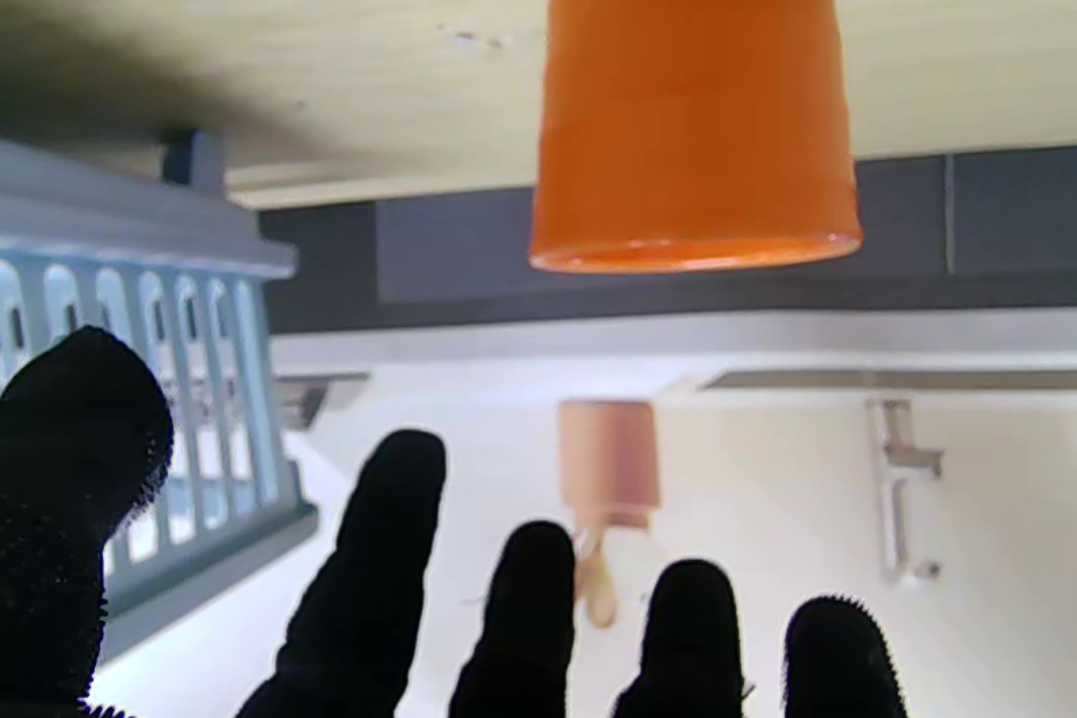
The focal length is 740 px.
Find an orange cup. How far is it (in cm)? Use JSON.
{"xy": [694, 85], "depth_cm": 13.4}
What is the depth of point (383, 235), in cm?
56.6
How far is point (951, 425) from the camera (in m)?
0.433
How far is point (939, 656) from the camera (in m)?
0.433
